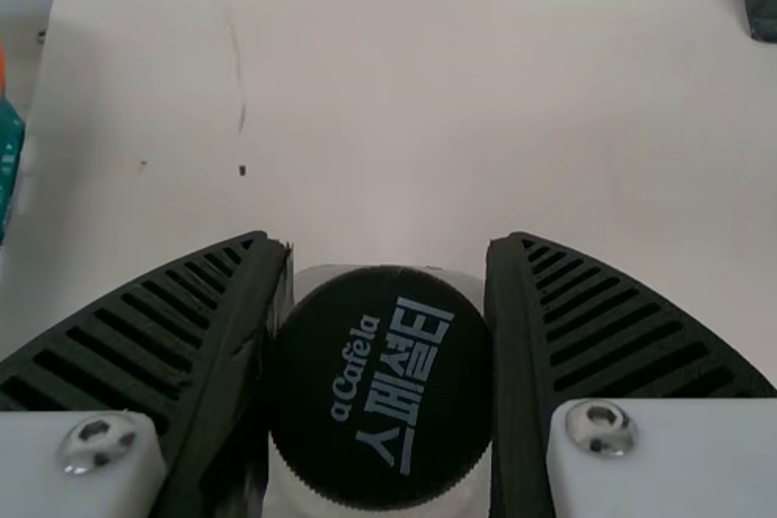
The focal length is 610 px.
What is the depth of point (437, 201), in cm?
37.3
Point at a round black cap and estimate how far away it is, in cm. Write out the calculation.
Pixel: (383, 357)
Edge pixels: (380, 267), (380, 507)
Size in pixels = 507 - 267 = 240 px
Real size ≈ 3.8 cm
Distance = focal length · real size / size in pixels = 610 · 3.8 / 240 = 9.7 cm
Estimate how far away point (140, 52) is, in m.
0.390
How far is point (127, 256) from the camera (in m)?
0.340
